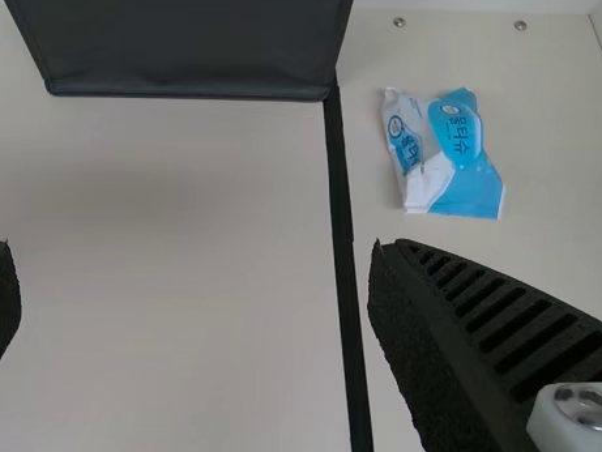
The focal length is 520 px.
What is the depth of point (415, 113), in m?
0.47
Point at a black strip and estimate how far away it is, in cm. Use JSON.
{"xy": [336, 144], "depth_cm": 51.8}
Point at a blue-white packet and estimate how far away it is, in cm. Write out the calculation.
Location: (445, 174)
Edge pixels: (395, 166), (482, 143)
Size in the image = √((482 - 395)² + (166 - 143)²) = 90 px
Actual size ≈ 7.8 cm
Depth = focal length × actual size / size in the image = 520 × 7.8 / 90 = 45.1 cm
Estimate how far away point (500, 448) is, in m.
0.06
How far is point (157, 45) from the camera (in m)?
0.48
